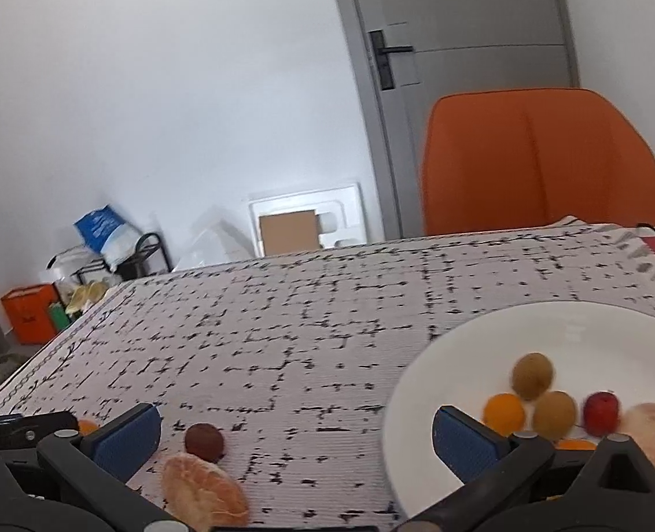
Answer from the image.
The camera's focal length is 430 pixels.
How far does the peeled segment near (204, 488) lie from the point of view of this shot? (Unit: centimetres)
20.1 cm

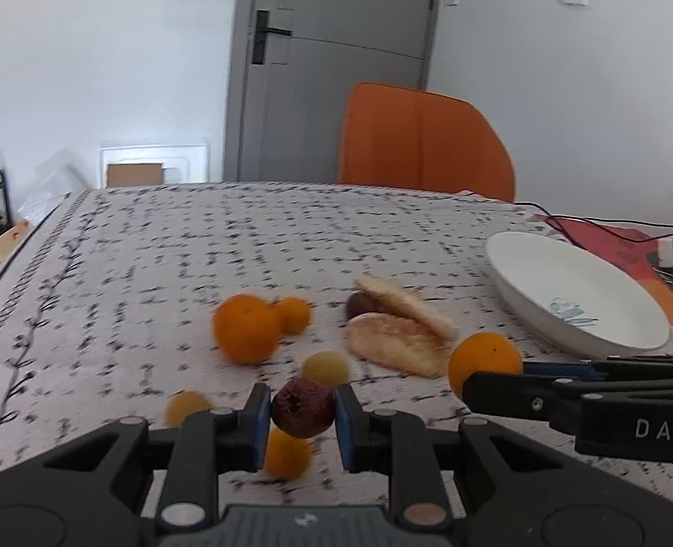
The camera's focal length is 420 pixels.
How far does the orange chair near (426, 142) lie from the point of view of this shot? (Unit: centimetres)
91.9 cm

